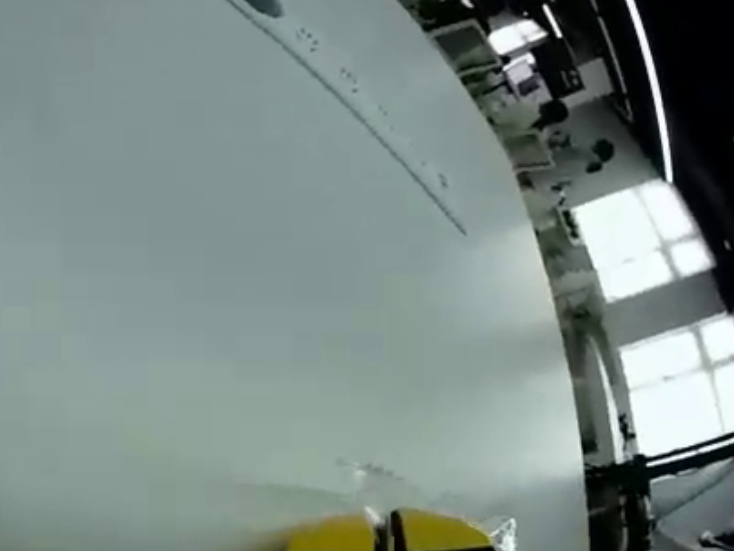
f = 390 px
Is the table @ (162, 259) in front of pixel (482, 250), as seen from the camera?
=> Yes
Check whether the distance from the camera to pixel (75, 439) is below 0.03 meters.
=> No
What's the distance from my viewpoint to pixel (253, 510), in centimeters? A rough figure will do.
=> About 9 centimeters
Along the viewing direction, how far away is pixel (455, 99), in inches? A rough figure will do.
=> About 24 inches
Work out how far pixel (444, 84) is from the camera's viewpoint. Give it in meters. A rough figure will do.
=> About 0.58 meters
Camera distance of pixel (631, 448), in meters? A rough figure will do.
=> About 3.25 meters
